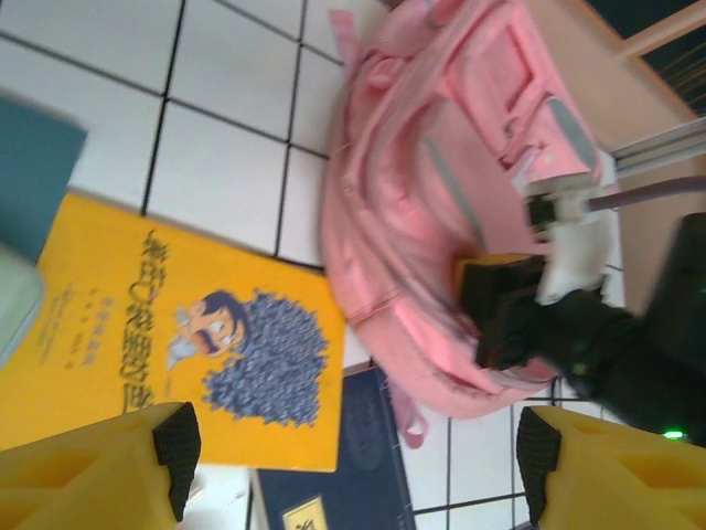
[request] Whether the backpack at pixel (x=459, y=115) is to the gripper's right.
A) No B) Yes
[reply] B
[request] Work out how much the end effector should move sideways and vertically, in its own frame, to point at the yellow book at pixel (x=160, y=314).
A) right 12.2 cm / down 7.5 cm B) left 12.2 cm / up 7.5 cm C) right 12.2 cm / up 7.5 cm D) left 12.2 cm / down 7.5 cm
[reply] D
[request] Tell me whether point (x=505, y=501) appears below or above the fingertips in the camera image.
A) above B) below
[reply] B
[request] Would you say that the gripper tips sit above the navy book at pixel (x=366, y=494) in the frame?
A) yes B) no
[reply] A
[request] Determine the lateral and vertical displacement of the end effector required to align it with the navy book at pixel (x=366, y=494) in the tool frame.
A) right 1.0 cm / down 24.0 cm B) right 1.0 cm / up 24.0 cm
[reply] A
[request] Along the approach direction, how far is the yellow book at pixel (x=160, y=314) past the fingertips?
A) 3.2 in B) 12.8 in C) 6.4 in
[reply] C
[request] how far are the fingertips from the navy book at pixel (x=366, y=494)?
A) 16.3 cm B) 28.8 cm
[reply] B
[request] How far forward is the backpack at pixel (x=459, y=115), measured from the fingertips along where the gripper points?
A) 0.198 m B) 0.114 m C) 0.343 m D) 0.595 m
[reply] C
